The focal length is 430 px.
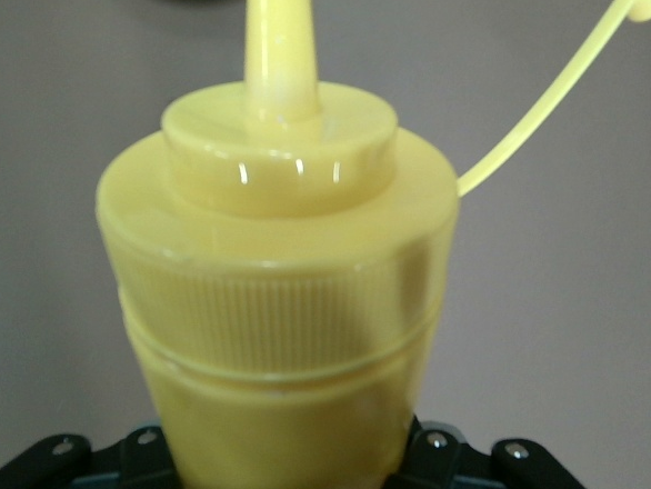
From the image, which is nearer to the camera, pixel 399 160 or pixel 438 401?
pixel 399 160

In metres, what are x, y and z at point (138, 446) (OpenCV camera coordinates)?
(-0.048, 0.052, 0.112)

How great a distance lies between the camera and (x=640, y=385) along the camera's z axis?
14.01 inches

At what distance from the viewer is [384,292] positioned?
6.6 centimetres

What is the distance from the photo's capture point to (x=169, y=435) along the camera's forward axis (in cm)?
9.5

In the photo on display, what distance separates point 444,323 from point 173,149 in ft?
1.036

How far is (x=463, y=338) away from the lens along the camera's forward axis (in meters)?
0.350

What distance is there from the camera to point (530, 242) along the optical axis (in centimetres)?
34.7

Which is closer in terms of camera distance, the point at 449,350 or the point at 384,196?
the point at 384,196

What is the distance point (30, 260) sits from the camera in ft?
1.116

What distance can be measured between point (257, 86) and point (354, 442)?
0.060 m

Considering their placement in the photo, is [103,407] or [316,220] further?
[103,407]

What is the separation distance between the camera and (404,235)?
15.2 centimetres

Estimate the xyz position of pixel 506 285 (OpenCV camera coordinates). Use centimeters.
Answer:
(14.8, 3.3, 34.8)

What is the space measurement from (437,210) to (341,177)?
0.133 metres

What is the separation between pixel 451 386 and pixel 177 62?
33.9 cm

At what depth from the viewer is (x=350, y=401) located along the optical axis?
64 mm

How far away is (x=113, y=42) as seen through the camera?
13.07 inches

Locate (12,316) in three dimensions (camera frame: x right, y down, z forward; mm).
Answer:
(-247, 57, 342)

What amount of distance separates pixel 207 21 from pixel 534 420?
41.8cm

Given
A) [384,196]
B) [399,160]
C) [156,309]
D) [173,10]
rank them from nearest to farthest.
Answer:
1. [156,309]
2. [384,196]
3. [399,160]
4. [173,10]

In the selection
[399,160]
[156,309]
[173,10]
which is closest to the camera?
[156,309]

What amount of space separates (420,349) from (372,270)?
141mm
